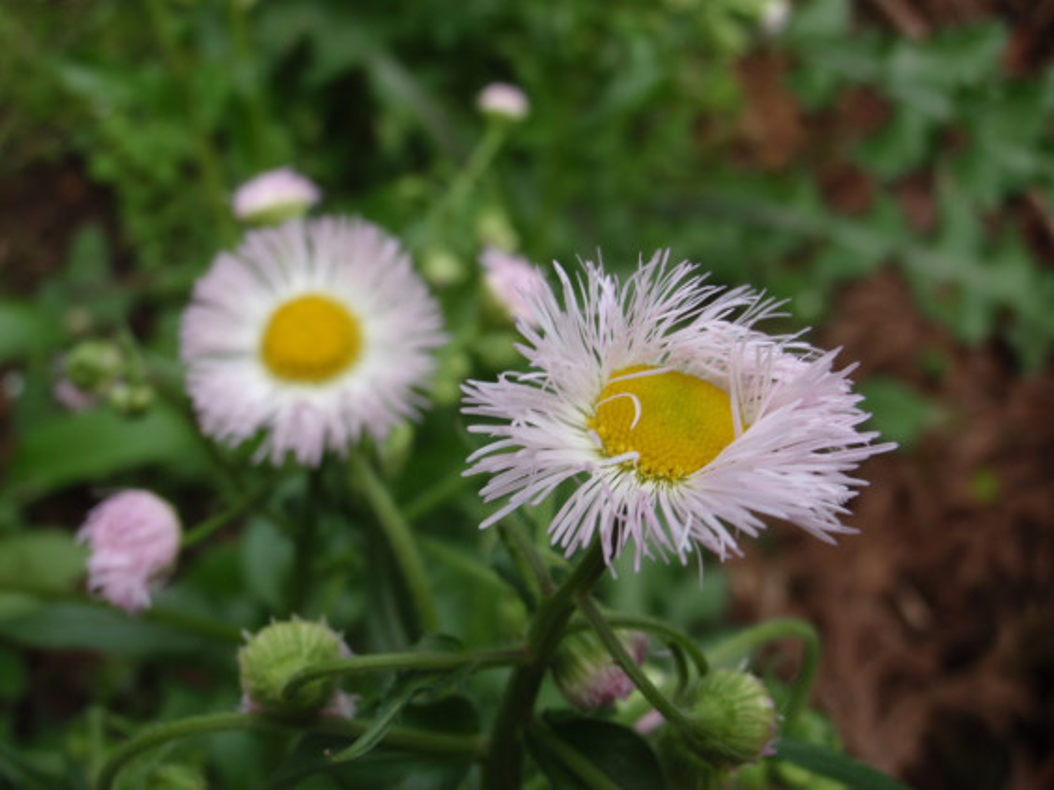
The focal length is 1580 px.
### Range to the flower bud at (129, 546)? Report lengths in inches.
It's 4.9 in away.

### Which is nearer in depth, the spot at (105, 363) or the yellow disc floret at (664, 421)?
The nearer one is the yellow disc floret at (664, 421).

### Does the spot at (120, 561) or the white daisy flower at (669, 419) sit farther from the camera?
The spot at (120, 561) is more distant.

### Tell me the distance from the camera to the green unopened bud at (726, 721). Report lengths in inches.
Close to 3.8 in.

